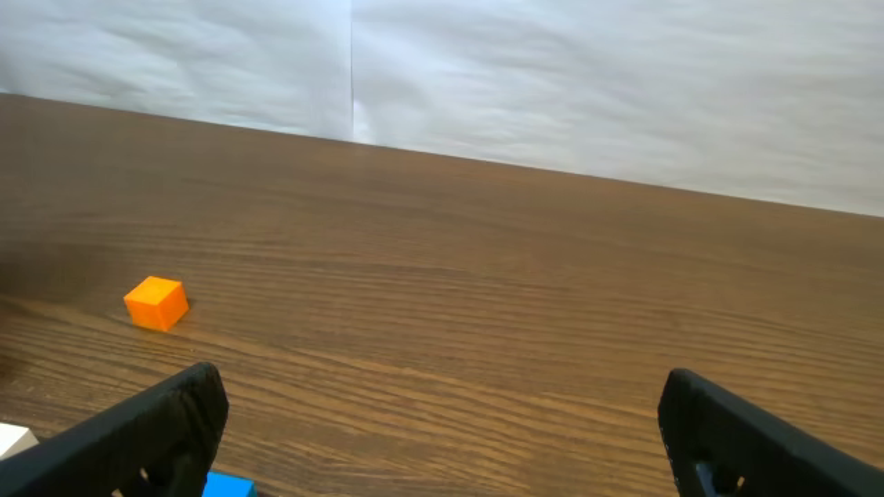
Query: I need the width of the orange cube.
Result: roughly 1.6 inches
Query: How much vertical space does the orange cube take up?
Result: It stands 0.9 inches high.
